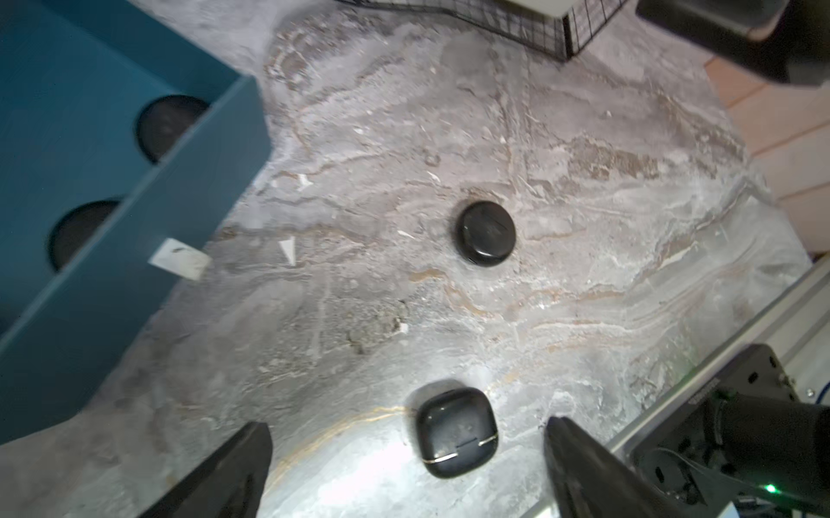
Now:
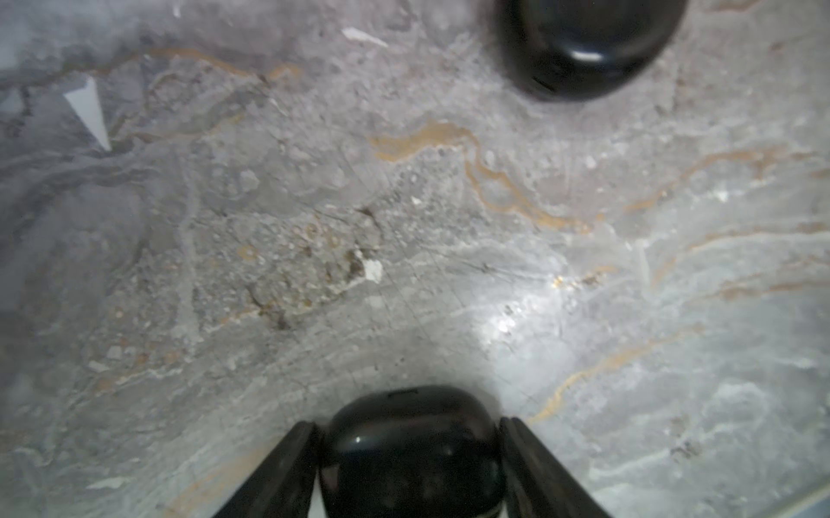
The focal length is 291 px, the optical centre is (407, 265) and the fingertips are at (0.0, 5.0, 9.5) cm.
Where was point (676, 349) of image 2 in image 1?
[533, 373]
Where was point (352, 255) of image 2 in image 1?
[395, 320]
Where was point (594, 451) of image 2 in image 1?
[504, 426]
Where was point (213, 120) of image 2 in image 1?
[341, 258]
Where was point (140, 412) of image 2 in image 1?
[279, 397]
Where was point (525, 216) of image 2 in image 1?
[467, 309]
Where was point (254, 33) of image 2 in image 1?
[363, 227]
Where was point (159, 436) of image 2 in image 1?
[287, 411]
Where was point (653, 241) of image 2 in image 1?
[518, 323]
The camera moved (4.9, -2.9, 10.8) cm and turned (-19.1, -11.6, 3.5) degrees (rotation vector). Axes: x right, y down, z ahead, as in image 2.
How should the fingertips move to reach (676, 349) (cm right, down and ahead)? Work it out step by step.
Same point in image 1: (533, 373)
Lens distortion: small, but non-square pixels can throw off triangulation
Depth ≈ 9.8 cm
Right of the camera = (x − centre x) × depth / focal length = (676 − 407) × 9.8 / 291 = 9.1 cm
Down from the camera = (y − centre y) × depth / focal length = (349 − 265) × 9.8 / 291 = 2.8 cm
From the fingertips = (right, down, depth) − fingertips = (9.1, 2.8, 9.8) − (0.0, 5.0, 9.5) = (9.1, -2.2, 0.3) cm
Between the fingers? no
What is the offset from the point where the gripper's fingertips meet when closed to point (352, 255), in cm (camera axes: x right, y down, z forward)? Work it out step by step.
Same point in image 1: (395, 320)
Lens distortion: small
With the camera's turn undone = (395, 320) rotated by (19.1, 11.6, -3.5) degrees = (455, 221)
Disparity in x = 455 − 352 = 103 px
Pixels from centre = 455 − 407 = 48 px
Depth = (focal length × move right − pixels from centre × move ahead) / disparity = (291 × 4.9 − 48 × 10.8) / 103 = (1425.9 − 518.4) / 103 = 907.5 / 103 = 8.8 cm
Right of the camera = (x − centre x) × depth / focal length = (352 − 407) × 8.8 / 291 = -1.7 cm
Down from the camera = (y − centre y) × depth / focal length = (255 − 265) × 8.8 / 291 = -0.3 cm
From the fingertips = (right, down, depth) − fingertips = (-1.7, -0.3, 8.8) − (0.0, 5.0, 9.5) = (-1.7, -5.3, -0.7) cm
Between the fingers? no
